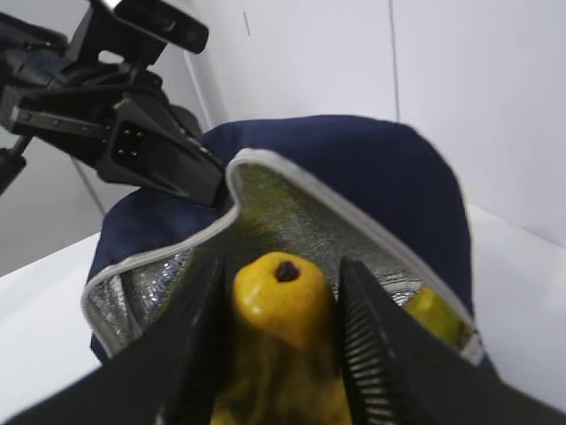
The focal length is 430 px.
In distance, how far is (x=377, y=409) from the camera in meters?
0.076

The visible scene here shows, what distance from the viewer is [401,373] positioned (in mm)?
68

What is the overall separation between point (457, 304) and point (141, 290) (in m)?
0.169

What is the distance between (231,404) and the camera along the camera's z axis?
10.0cm

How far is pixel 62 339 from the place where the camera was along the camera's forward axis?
1.561ft

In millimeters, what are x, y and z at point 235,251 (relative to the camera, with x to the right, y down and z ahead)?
(-31, 35, 272)

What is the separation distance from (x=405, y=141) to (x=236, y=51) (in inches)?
34.88

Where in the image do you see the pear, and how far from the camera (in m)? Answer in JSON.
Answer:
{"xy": [279, 300], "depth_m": 0.099}

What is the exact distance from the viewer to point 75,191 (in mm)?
1163

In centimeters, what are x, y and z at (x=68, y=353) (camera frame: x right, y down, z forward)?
(-22.6, 16.5, 45.7)

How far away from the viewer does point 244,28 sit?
91.8 centimetres

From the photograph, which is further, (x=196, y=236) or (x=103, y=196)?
(x=103, y=196)

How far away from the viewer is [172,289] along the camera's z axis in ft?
0.808

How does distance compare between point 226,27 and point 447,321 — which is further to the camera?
point 226,27

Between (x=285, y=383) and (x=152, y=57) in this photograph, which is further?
(x=152, y=57)

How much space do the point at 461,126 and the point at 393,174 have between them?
368mm

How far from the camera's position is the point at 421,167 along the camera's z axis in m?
0.200
